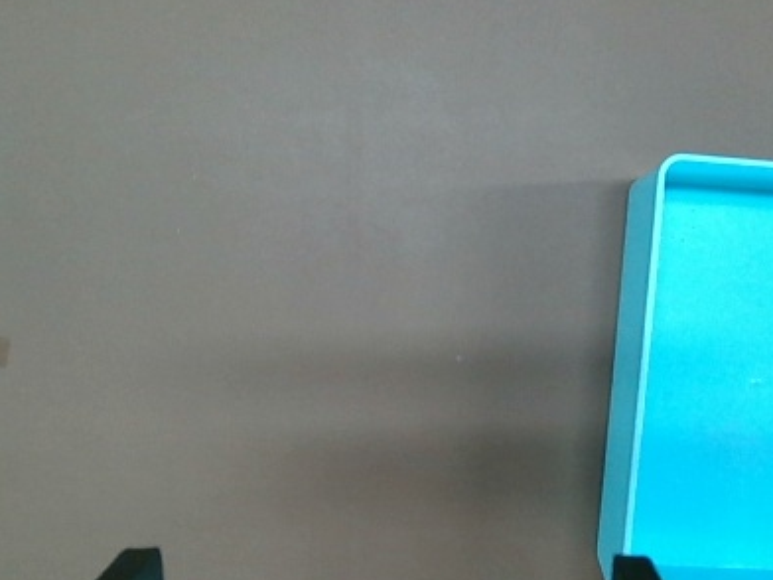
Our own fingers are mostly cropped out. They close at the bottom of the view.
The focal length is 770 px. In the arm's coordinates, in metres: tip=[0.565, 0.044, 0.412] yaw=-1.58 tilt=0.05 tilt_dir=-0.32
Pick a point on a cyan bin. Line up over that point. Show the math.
Cyan bin: pixel (635, 389)
Going straight down, the gripper lands at: (416, 338)
Gap right in the picture: about 0.143 m
Gap up in the picture: about -0.027 m
Picture right, in the arm's axes = (cos(yaw), sin(yaw)) = (cos(-1.58), sin(-1.58)) = (-0.009, -1.000)
Picture up, in the arm's axes = (-sin(yaw), cos(yaw)) = (1.000, -0.009)
Move = gap right * picture right + gap up * picture up = 0.143 * (-0.009, -1.000) + (-0.027) * (1.000, -0.009) = (-0.028, -0.143) m
Goal = tip + move = (0.565, 0.044) + (-0.028, -0.143) = (0.537, -0.099) m
Length of the move = sqrt((-0.028)^2 + (-0.143)^2) = 0.146 m
Lined up before the move (within 0.02 m)? 0.146 >= 0.02, so no
